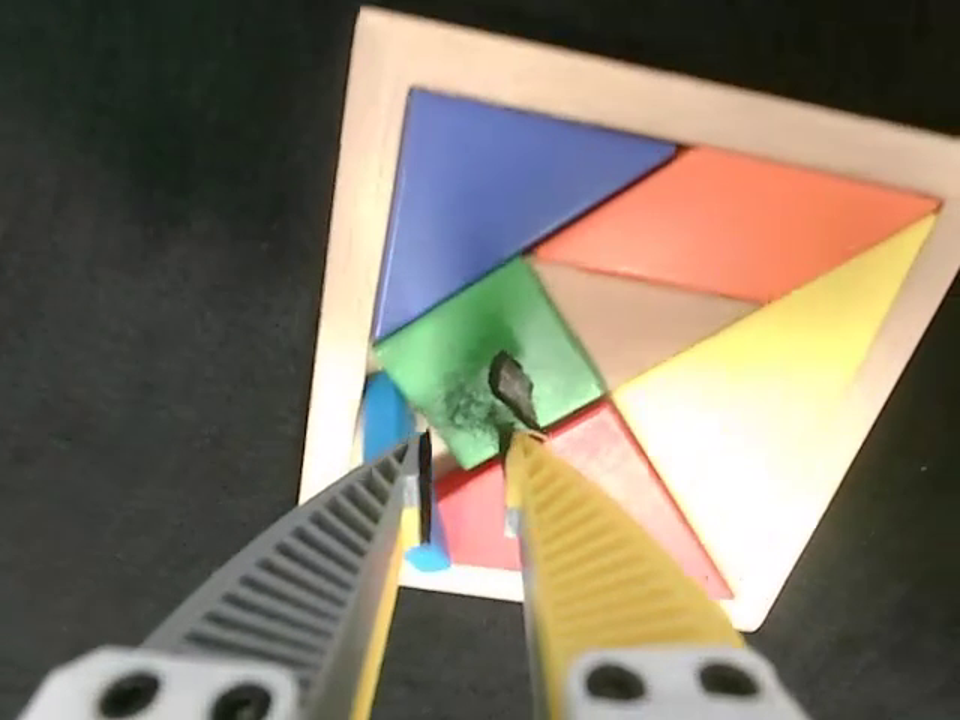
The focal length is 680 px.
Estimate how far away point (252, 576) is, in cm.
8.9
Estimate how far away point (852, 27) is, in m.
0.113
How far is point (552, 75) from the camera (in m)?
0.112
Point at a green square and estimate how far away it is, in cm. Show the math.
Location: (458, 353)
Opposite edges: (418, 413), (565, 322)
Apparent span = √((565 − 418)² + (413 − 322)²) = 173 px
True span ≈ 3.5 cm
Distance from the camera = focal length × true span / apparent span = 680 × 3.5 / 173 = 13.8 cm
